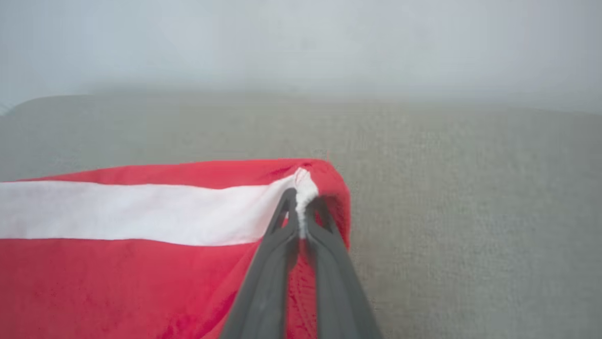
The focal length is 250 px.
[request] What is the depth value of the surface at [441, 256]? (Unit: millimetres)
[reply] 203mm.
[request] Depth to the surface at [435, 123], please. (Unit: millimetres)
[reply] 298mm.
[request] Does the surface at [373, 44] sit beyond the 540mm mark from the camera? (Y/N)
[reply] N.
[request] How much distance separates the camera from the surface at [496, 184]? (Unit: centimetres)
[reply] 23.5cm.
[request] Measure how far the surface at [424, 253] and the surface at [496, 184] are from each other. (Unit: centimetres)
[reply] 10.8cm.
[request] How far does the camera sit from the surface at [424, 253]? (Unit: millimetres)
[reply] 207mm.
